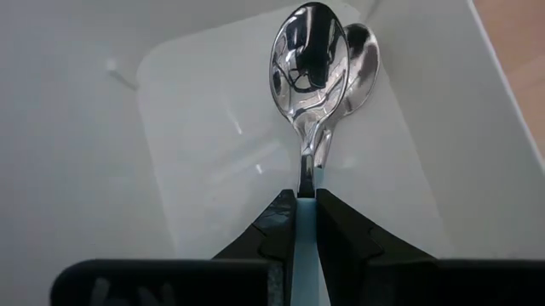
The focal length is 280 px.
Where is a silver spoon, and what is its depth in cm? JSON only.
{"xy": [309, 54], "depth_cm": 10.7}
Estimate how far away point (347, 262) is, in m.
0.068
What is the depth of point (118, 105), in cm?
14.3
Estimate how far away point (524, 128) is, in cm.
13.2
